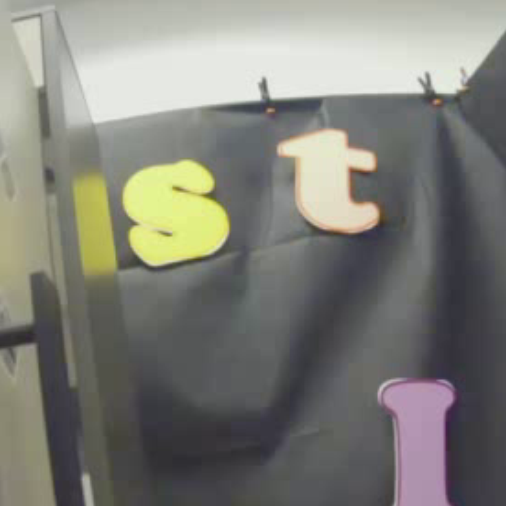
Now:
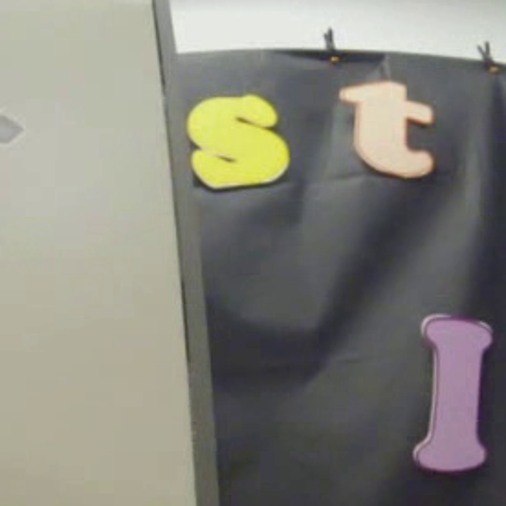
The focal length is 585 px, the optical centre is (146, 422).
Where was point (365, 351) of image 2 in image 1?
[324, 423]
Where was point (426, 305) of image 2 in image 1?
[383, 367]
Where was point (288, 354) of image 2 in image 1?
[245, 435]
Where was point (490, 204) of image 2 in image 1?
[443, 251]
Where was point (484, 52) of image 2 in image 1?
[425, 83]
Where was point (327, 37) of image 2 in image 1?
[261, 87]
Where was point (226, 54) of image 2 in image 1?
[158, 117]
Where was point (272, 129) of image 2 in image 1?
[209, 195]
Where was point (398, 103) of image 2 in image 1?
[339, 152]
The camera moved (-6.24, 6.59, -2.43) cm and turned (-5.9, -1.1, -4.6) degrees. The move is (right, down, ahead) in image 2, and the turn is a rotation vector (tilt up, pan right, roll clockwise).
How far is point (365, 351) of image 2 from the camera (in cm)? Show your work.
In image 1: (324, 423)
Lens distortion: too large to triangulate
Estimated depth ≈ 90.4 cm
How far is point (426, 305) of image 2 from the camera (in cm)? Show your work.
In image 1: (383, 367)
Lens distortion: too large to triangulate
Estimated depth ≈ 87.9 cm
